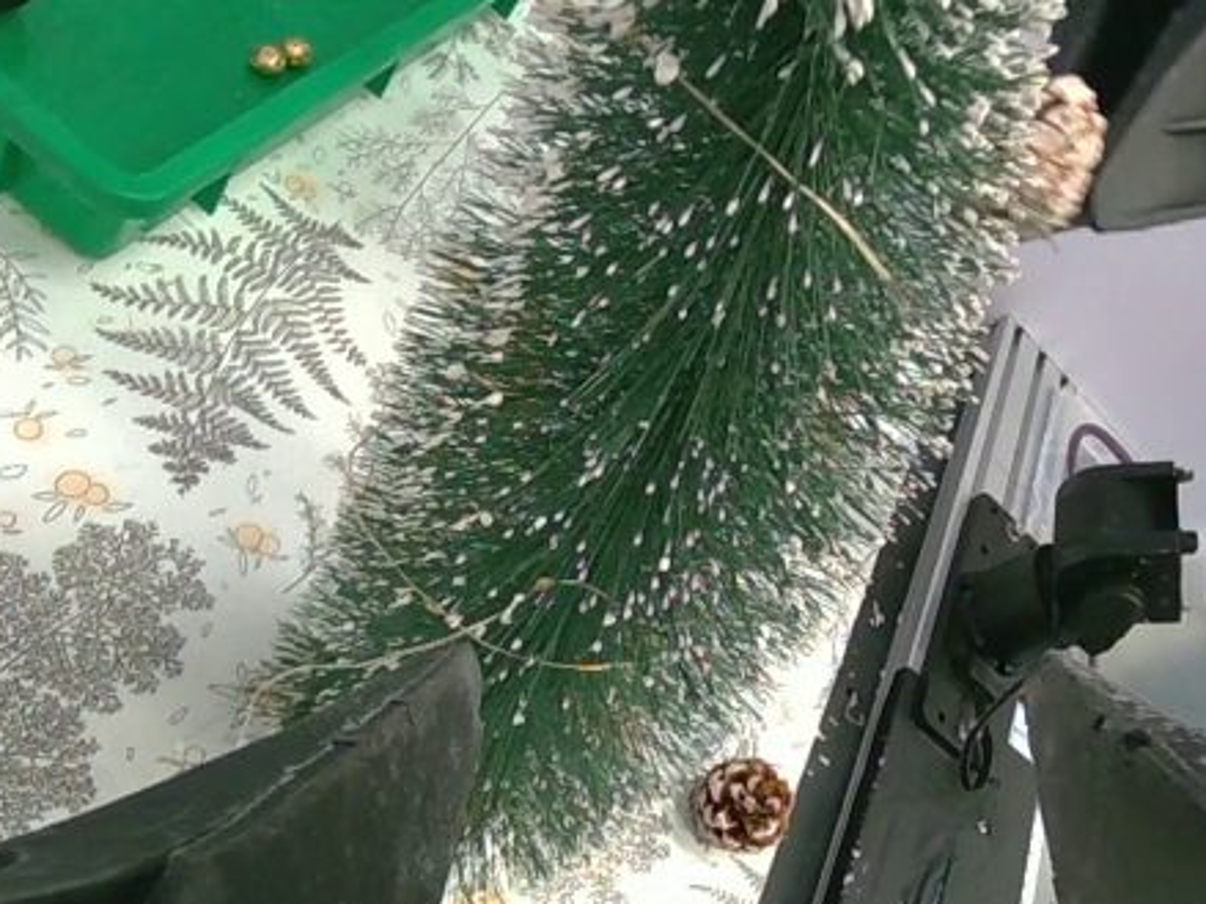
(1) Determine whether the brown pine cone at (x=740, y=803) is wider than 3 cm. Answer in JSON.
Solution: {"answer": true}
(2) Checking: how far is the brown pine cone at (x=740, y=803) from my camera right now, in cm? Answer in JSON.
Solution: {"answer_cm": 46.9}
